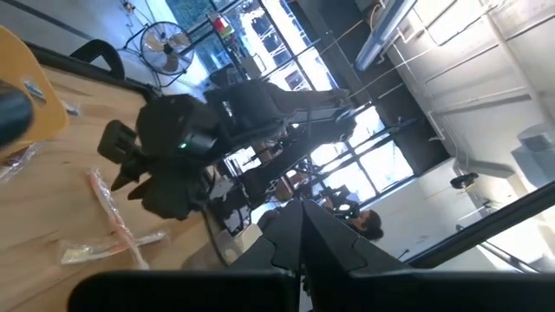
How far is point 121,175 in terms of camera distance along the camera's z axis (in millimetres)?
402

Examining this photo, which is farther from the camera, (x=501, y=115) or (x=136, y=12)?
(x=136, y=12)

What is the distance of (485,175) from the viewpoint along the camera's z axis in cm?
401.0

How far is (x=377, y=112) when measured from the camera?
15.469 ft

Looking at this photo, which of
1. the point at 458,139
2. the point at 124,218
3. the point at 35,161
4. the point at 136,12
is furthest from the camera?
the point at 458,139

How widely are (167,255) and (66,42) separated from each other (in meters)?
2.367

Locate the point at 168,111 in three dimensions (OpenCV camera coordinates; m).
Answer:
(-0.118, -0.051, 0.300)

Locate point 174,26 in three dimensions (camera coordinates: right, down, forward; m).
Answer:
(-1.223, -1.549, 3.263)

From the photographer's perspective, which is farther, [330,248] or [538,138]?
[538,138]

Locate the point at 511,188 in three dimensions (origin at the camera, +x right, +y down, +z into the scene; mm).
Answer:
(3042, 391, 3642)

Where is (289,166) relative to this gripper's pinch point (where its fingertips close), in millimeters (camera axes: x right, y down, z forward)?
(14, 1, 579)

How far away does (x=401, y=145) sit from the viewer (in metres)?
4.749

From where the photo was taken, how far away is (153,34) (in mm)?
3121

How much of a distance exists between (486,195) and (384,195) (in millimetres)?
1479

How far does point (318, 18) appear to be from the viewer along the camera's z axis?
14.741 feet

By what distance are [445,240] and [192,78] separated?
161.16 inches

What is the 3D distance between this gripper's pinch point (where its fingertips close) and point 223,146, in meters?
0.256

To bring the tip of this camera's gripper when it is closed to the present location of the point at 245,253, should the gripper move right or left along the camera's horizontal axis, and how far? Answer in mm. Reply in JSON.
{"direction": "left", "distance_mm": 18}

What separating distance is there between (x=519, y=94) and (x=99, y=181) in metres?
3.699

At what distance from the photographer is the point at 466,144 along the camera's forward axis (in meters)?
4.240

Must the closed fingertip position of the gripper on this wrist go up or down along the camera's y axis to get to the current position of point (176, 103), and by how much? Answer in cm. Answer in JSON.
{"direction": "up", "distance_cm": 7.8}

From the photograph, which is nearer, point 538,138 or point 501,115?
point 538,138

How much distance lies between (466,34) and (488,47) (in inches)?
11.32

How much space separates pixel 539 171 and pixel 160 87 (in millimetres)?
3953

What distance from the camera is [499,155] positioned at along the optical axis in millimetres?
3663

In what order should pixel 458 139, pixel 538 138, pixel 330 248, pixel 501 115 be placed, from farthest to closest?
pixel 458 139 → pixel 501 115 → pixel 538 138 → pixel 330 248

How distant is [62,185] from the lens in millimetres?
369
